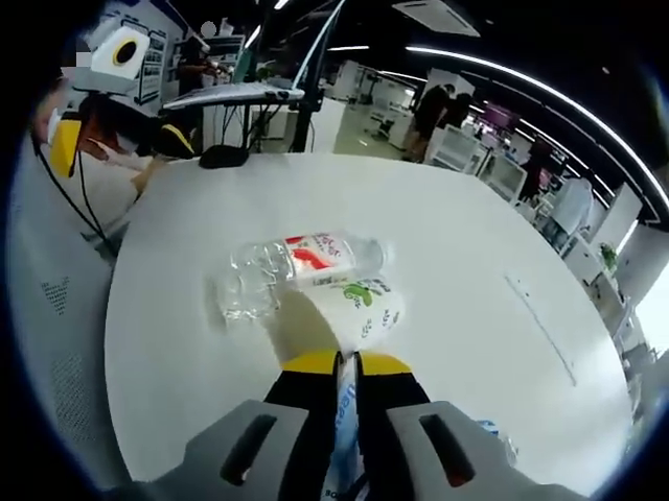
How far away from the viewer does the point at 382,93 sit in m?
4.21

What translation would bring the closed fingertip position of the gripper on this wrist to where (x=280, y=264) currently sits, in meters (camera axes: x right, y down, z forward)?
(-0.060, -0.047, 0.036)

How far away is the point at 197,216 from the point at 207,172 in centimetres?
13.9

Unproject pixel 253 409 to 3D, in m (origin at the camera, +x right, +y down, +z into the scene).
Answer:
(-0.028, 0.048, 0.051)

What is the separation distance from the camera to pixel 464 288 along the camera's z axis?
276 mm

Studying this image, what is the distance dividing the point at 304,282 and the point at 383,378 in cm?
10.1

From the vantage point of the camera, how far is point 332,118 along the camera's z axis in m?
1.66

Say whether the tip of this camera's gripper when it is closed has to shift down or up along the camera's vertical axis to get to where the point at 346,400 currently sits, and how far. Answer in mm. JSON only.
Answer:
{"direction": "down", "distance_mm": 46}

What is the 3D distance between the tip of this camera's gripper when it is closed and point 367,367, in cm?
4.0

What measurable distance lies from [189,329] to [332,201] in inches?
10.63

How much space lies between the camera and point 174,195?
0.857ft

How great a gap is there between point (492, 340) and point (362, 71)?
237.67 inches

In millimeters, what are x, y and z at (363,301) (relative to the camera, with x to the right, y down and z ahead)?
(12, 31, 142)

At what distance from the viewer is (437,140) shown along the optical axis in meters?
2.37

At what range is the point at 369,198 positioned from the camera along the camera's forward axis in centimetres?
38.3

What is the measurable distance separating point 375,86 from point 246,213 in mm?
5638

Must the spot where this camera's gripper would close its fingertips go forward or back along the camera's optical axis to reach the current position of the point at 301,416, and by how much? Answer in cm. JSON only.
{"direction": "back", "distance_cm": 7.7}

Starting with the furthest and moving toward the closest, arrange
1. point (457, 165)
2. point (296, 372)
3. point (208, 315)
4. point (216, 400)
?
point (457, 165) → point (208, 315) → point (216, 400) → point (296, 372)

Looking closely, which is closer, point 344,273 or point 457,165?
point 344,273

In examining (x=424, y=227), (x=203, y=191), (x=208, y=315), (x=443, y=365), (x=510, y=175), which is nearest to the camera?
(x=208, y=315)

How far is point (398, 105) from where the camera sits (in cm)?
378.9

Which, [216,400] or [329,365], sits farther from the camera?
[216,400]

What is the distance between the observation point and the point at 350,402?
0.424 ft

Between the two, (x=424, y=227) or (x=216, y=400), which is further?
(x=424, y=227)

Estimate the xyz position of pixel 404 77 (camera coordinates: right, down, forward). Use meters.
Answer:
(1.448, -4.349, 4.016)

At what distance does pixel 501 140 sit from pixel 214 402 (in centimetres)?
373.1

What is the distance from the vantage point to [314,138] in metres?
1.74
